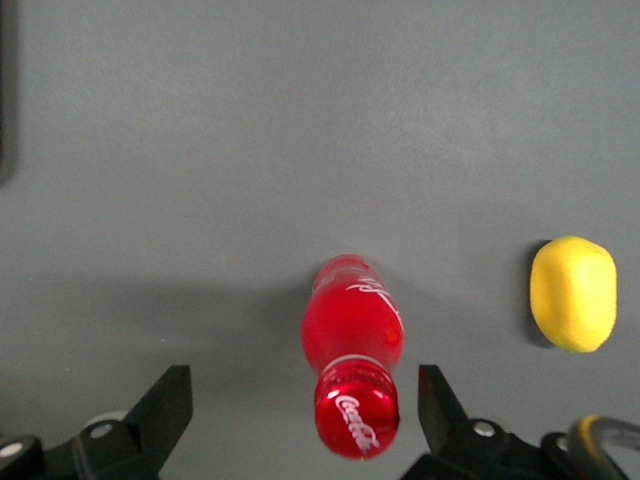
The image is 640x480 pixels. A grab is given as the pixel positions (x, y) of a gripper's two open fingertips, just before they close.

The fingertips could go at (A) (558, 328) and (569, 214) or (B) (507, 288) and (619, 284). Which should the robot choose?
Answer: B

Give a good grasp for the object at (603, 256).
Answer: [[508, 290], [618, 290]]

